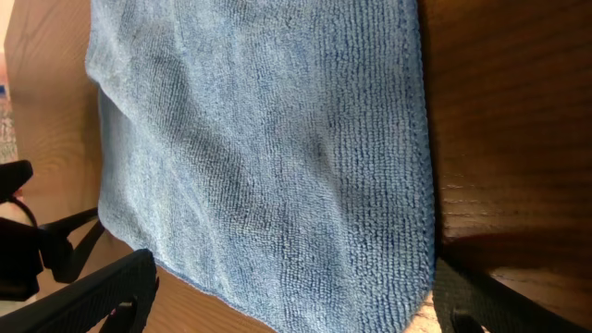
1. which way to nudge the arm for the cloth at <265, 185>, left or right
Going by the photo, left.
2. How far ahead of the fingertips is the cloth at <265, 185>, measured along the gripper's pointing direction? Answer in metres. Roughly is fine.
0.05 m ahead.
